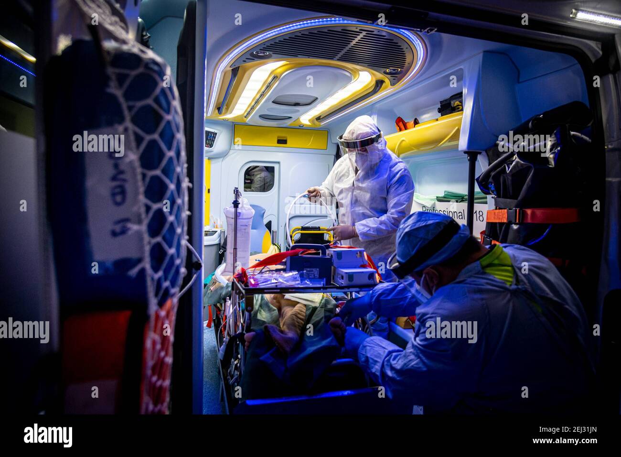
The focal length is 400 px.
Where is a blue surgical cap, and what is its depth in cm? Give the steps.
Pixel: (424, 233)
Edge pixels: (397, 241), (469, 234)
Apparent size = √((469 − 397)² + (241 − 234)²) = 72 px
Real size ≈ 23.6 cm
Depth = focal length × real size ÷ apparent size = 400 × 23.6 ÷ 72 = 131.1 cm
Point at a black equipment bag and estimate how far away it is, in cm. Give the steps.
Pixel: (540, 184)
Edge pixels: (532, 248), (551, 110)
Apparent size = √((551 − 532)² + (248 − 110)²) = 139 px
Real size ≈ 54.6 cm
Depth = focal length × real size ÷ apparent size = 400 × 54.6 ÷ 139 = 157.1 cm
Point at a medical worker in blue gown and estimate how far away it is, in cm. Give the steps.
Pixel: (473, 326)
Edge pixels: (348, 301), (592, 367)
Apparent size = √((592 − 348)² + (367 − 301)²) = 253 px
Real size ≈ 75.3 cm
Depth = focal length × real size ÷ apparent size = 400 × 75.3 ÷ 253 = 119.1 cm
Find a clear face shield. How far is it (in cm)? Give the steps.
Pixel: (360, 150)
Edge pixels: (342, 153), (377, 148)
Apparent size = √((377 − 342)² + (153 − 148)²) = 35 px
Real size ≈ 20.1 cm
Depth = focal length × real size ÷ apparent size = 400 × 20.1 ÷ 35 = 229.7 cm
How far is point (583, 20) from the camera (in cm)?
142.5
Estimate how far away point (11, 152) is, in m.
1.11
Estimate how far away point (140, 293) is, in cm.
90.0
